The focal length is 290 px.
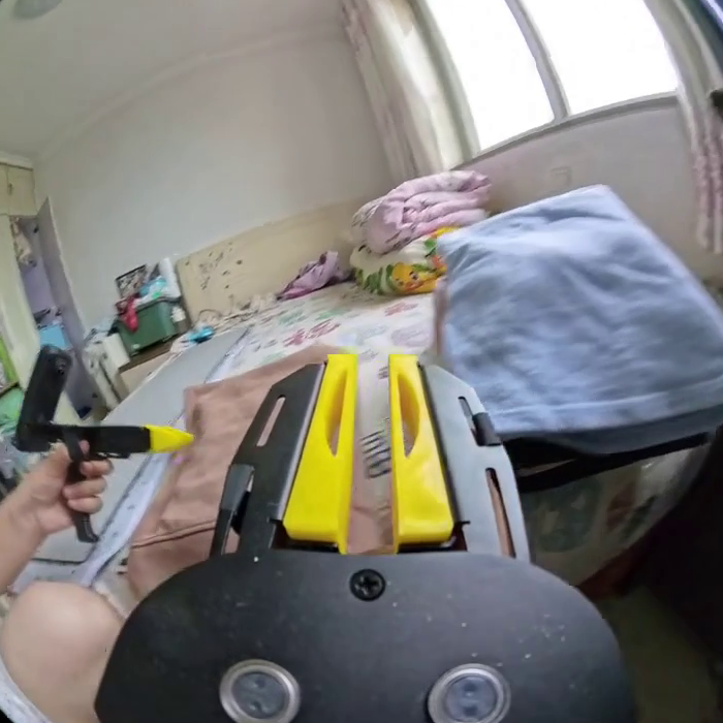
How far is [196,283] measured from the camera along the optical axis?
3.136 m

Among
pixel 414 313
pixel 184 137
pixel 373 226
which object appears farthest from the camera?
pixel 184 137

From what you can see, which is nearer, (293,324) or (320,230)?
(293,324)

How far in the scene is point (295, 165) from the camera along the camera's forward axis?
299.2cm

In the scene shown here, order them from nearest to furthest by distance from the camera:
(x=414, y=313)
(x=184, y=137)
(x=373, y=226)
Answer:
(x=414, y=313), (x=373, y=226), (x=184, y=137)

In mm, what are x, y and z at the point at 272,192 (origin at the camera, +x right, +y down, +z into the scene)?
(-1078, -2004, 3055)

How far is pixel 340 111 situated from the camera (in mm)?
2800

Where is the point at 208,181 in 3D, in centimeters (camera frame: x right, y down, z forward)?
(-185.2, -214.4, 283.1)

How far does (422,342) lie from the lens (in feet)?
3.097

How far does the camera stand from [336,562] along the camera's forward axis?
0.049 metres

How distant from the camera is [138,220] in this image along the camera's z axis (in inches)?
108.88

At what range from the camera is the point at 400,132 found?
2.372 m

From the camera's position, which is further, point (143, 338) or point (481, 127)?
point (143, 338)

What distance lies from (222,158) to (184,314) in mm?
1928

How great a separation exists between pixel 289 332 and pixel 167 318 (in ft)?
7.126

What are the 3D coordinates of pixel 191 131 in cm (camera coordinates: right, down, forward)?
(-210.0, -278.6, 254.7)

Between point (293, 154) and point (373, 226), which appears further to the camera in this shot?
point (293, 154)

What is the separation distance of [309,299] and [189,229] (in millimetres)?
1921

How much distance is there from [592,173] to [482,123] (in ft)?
5.024

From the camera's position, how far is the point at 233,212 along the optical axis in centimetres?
303.5

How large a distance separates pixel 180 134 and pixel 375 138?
245.2cm

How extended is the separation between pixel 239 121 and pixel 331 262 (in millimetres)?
2204

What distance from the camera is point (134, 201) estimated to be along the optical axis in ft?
8.754
